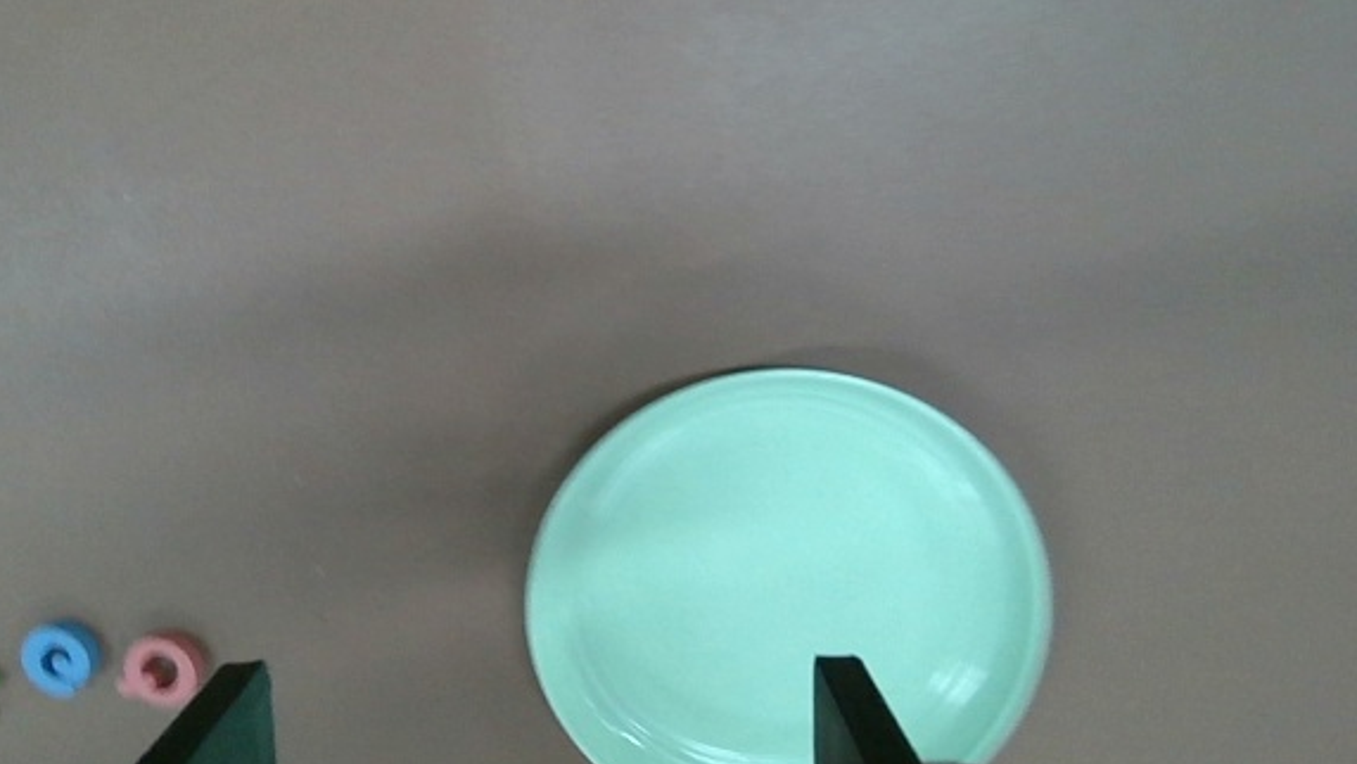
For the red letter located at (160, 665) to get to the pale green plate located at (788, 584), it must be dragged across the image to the right.
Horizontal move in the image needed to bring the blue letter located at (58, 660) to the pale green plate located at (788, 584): right.
